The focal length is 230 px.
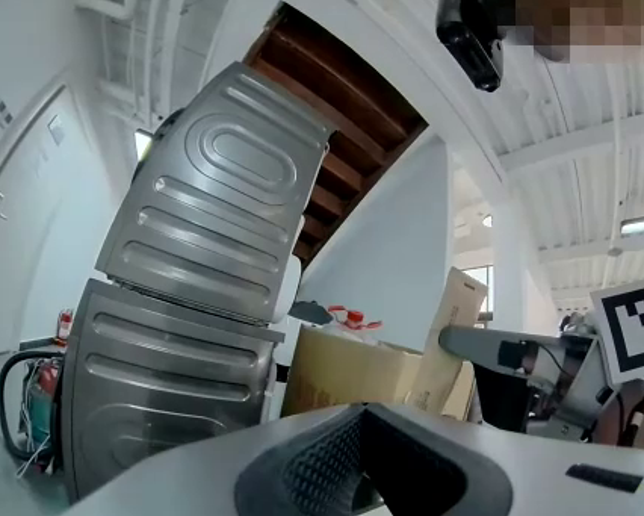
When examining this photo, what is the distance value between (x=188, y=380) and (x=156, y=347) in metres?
0.111

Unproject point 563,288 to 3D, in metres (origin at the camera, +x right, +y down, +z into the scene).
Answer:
(4.607, 0.405, 2.917)

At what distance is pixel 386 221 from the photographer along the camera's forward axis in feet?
5.703

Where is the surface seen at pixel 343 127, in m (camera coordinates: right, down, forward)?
(0.133, -0.949, 1.583)

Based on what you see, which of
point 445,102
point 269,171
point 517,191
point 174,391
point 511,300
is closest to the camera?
point 174,391

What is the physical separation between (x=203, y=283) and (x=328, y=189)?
1.596 meters

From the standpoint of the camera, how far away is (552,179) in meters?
1.523

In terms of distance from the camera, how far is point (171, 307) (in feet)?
1.682

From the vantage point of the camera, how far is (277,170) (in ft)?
2.433

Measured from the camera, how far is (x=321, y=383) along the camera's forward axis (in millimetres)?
711

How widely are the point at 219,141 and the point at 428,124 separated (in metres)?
1.536

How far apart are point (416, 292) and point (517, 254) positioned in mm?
1129

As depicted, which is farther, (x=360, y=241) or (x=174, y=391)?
(x=360, y=241)

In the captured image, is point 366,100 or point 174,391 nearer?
point 174,391

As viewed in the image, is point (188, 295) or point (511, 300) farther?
point (511, 300)

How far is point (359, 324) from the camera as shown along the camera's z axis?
0.815 meters

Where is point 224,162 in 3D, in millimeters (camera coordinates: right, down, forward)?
(-287, -281, 651)

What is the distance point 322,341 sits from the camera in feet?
2.622

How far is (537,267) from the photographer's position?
8.228ft

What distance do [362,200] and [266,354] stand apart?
1593 mm

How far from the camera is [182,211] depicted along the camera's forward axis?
57.0 centimetres

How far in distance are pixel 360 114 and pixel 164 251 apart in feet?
5.176

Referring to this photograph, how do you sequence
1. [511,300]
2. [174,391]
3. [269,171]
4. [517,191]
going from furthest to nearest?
[517,191] > [511,300] > [269,171] > [174,391]
